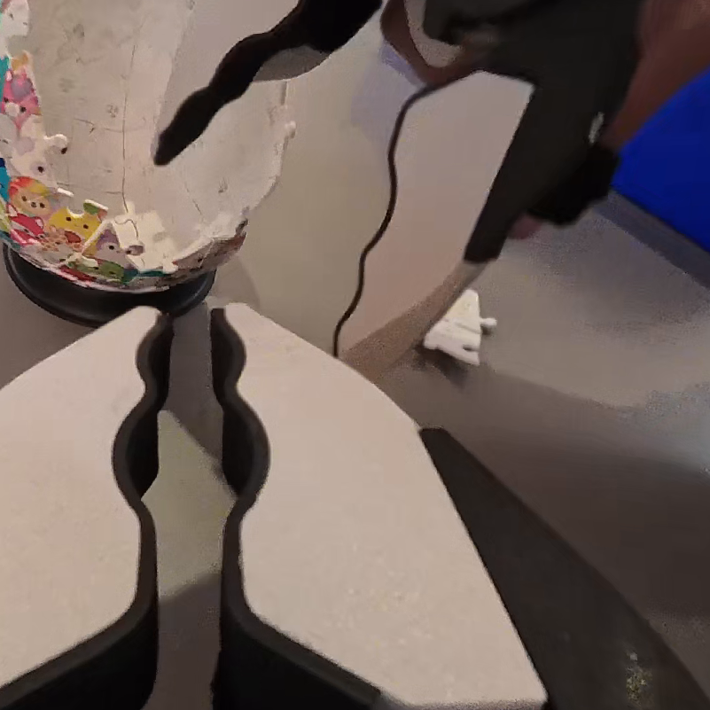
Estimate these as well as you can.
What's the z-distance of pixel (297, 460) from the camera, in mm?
roughly 90 millimetres
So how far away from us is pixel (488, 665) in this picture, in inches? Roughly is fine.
roughly 3 inches
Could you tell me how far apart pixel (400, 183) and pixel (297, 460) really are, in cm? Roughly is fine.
roughly 11 centimetres
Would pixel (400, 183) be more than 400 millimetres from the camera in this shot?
no
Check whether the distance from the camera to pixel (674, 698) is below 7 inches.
yes
